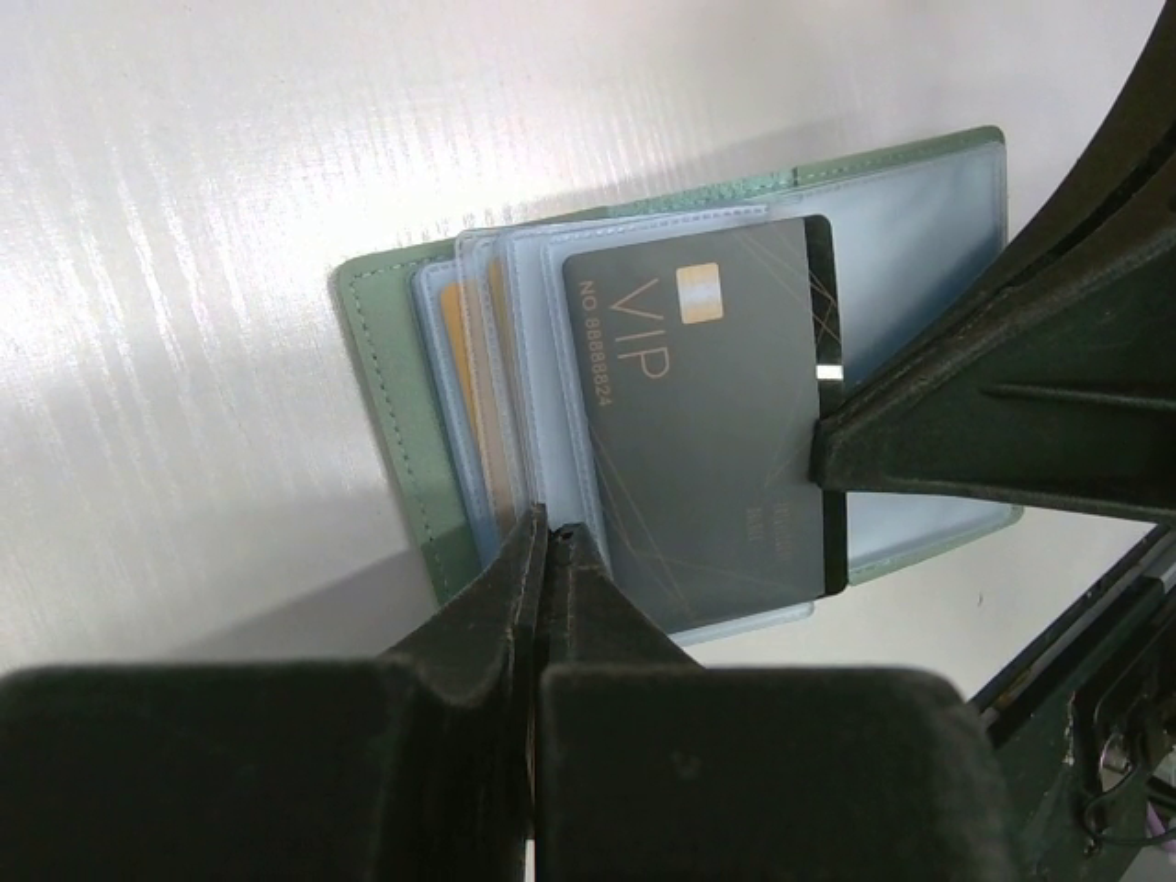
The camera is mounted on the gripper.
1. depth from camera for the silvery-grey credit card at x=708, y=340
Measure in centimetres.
14.2 centimetres.
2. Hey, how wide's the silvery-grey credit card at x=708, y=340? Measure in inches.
2.0 inches.
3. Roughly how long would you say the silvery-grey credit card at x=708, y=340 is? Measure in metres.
0.081 metres.
